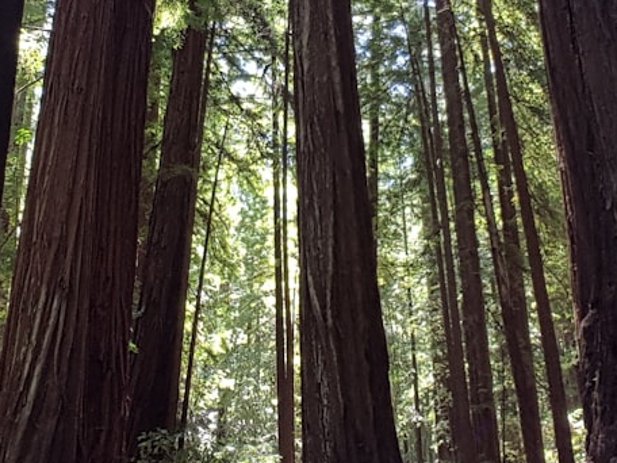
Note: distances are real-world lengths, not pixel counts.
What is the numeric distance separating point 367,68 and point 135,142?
221 inches

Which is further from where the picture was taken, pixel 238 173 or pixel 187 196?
pixel 238 173

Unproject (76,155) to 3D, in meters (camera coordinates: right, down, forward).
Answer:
(-1.59, -0.53, 4.76)

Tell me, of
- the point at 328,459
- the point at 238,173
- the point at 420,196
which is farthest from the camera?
the point at 420,196

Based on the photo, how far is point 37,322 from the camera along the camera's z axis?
4.49m

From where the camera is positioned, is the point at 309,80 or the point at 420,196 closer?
the point at 309,80

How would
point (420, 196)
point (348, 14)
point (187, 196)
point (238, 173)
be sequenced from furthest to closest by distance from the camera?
point (420, 196)
point (238, 173)
point (187, 196)
point (348, 14)

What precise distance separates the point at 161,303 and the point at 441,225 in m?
3.60

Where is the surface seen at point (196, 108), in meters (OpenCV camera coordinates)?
(-1.39, -1.53, 8.61)

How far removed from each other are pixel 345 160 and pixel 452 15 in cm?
543

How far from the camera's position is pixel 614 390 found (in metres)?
2.73

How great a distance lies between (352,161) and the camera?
3.94m

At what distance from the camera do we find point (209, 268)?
444 inches

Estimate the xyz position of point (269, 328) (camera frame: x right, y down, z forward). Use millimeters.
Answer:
(-1218, 2922, 22427)

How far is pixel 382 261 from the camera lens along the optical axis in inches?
484

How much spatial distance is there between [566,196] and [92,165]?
313 centimetres

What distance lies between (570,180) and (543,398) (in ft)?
49.6

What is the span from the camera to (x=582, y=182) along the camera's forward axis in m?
3.00

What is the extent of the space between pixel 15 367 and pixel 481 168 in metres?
4.66

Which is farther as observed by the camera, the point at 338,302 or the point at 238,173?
the point at 238,173

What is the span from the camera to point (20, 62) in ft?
31.4

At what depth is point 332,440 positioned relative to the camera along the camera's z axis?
3561mm

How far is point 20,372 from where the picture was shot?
4423 millimetres
